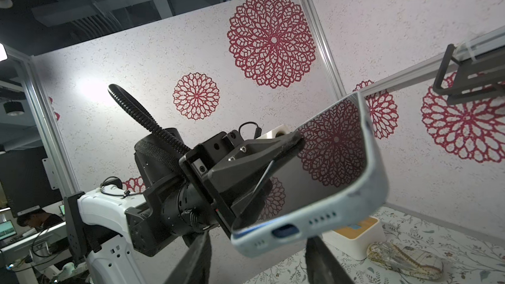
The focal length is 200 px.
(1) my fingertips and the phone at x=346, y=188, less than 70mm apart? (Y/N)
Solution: Y
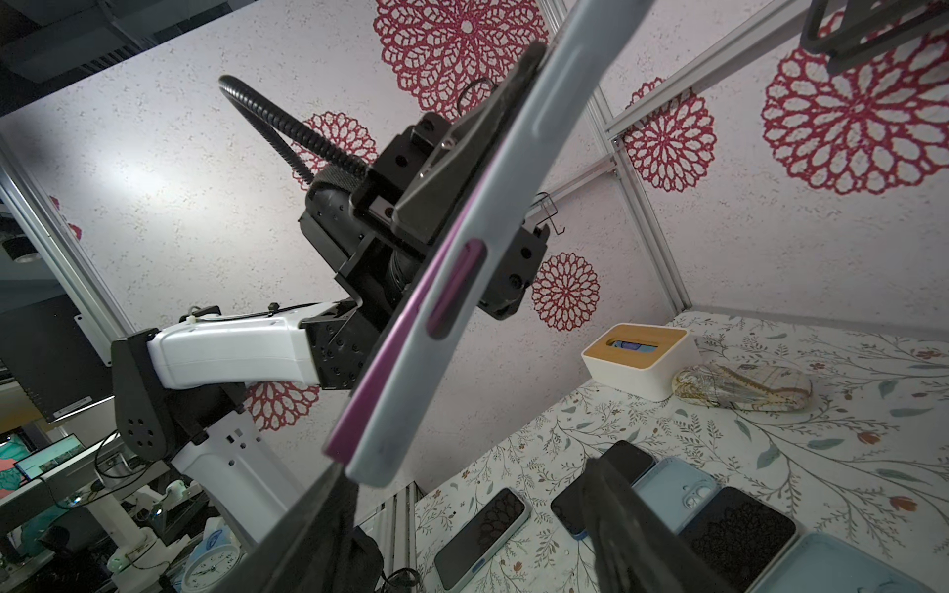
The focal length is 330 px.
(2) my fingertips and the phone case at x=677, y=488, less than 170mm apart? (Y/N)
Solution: N
